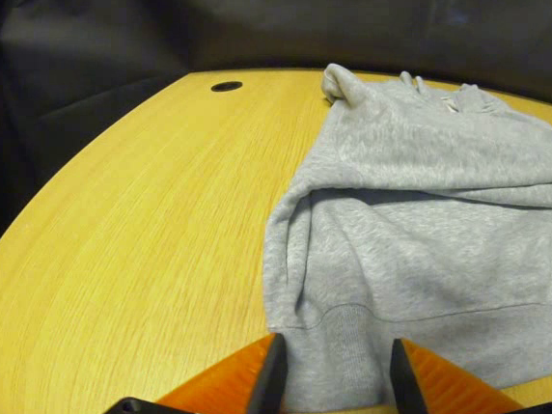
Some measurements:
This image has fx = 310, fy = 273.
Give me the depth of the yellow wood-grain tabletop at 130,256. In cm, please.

Maybe 19.6 centimeters.

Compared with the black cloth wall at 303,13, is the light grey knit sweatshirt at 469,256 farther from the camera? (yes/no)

no

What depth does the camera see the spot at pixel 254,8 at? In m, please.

The spot at pixel 254,8 sits about 0.446 meters away.

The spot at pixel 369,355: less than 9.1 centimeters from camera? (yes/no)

no

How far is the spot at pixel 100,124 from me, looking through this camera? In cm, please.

55.4 centimeters, roughly.

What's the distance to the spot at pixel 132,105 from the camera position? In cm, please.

Approximately 56.1 centimeters.

